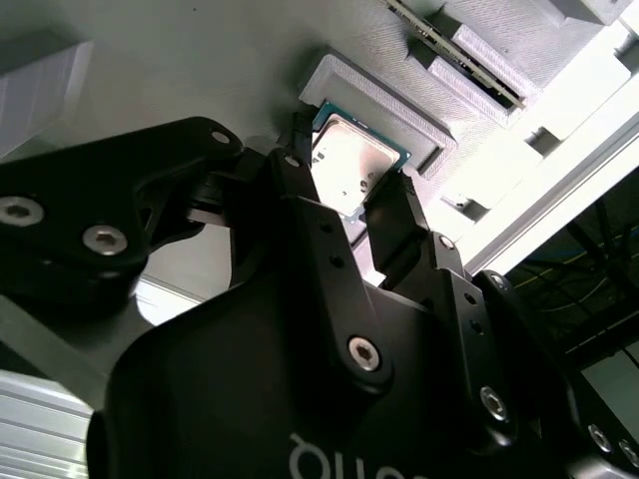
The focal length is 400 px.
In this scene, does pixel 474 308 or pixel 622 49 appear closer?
pixel 474 308

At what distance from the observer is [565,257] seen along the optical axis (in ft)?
4.015

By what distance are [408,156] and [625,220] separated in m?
1.367

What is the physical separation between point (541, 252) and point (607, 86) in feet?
3.980

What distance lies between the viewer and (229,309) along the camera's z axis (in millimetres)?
74

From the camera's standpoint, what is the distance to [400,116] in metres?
0.139

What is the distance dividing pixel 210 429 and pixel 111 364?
0.020 m

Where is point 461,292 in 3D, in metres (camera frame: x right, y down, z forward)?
(0.037, 0.014, 0.102)

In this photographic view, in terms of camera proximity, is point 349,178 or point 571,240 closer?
point 349,178

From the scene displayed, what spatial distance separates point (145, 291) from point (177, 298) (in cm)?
1.7

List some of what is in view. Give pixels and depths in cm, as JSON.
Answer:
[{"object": "cpu", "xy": [349, 159], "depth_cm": 14.4}]

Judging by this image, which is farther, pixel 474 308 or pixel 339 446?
pixel 474 308

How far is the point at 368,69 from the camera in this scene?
0.138 meters

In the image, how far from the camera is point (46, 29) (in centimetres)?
12.8

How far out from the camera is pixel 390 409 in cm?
7.1

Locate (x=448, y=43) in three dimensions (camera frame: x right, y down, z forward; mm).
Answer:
(38, -57, 115)

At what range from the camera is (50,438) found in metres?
0.305

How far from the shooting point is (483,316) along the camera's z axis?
0.320ft
